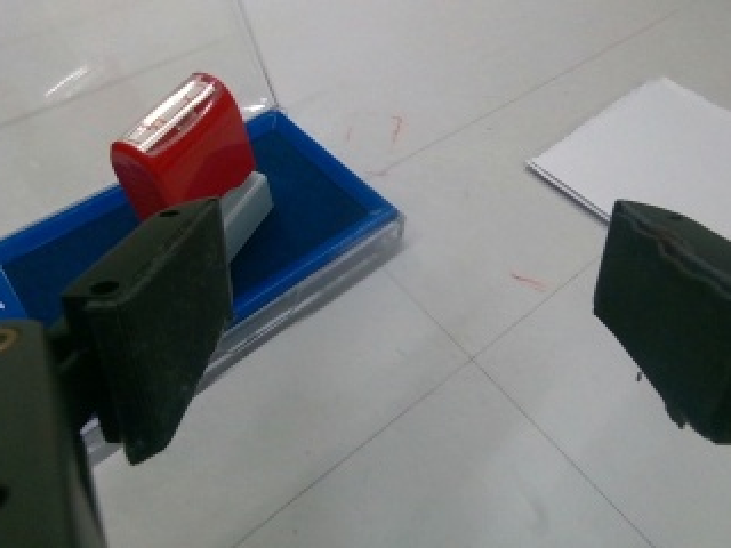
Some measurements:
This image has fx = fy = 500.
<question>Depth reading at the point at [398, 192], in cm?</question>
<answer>21.8 centimetres.</answer>
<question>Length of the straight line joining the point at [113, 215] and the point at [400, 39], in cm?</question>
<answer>19.1 centimetres.</answer>
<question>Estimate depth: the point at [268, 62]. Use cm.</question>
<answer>27.7 centimetres.</answer>
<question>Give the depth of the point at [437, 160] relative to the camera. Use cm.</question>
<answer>23.0 centimetres.</answer>
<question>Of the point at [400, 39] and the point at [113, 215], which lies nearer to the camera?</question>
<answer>The point at [113, 215].</answer>
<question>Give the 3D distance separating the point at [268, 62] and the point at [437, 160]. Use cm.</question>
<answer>11.9 centimetres.</answer>
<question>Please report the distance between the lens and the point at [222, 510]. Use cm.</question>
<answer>14.5 centimetres.</answer>
